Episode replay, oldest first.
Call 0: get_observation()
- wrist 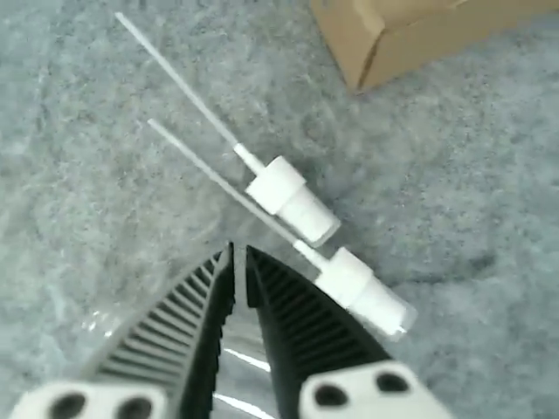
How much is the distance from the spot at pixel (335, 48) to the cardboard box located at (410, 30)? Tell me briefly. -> Estimated: 0.039 meters.
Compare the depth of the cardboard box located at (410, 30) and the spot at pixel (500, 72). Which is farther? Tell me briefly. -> the spot at pixel (500, 72)
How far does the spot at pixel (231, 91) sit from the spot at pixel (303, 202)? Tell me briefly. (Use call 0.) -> I'd say 0.066 meters.
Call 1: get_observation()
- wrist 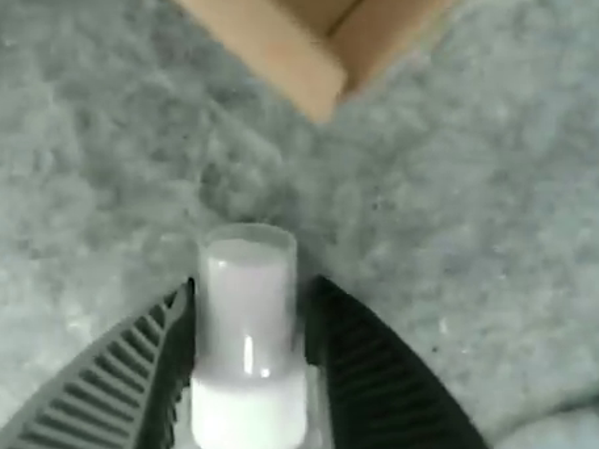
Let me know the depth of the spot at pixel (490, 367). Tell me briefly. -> Close to 0.126 meters.
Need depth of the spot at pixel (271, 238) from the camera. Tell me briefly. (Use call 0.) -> 0.178 meters.
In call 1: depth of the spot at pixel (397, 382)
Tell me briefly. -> Looks like 0.098 meters.
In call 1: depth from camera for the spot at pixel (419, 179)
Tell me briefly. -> Looks like 0.112 meters.
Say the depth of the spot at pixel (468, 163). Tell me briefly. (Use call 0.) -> 0.178 meters.
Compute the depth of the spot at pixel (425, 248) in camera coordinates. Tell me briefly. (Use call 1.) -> The spot at pixel (425, 248) sits about 0.117 meters away.
